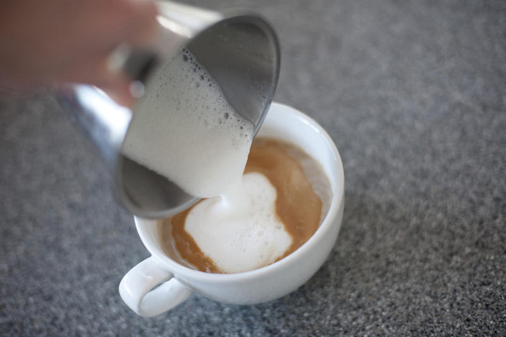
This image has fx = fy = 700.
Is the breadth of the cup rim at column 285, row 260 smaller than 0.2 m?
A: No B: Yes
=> B
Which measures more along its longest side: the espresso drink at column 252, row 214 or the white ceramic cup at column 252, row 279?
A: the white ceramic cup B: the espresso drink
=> A
